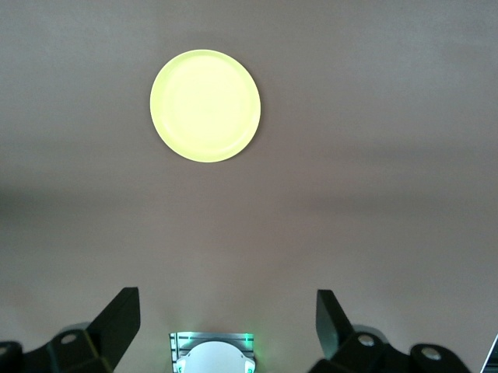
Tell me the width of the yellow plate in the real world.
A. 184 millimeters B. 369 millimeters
A

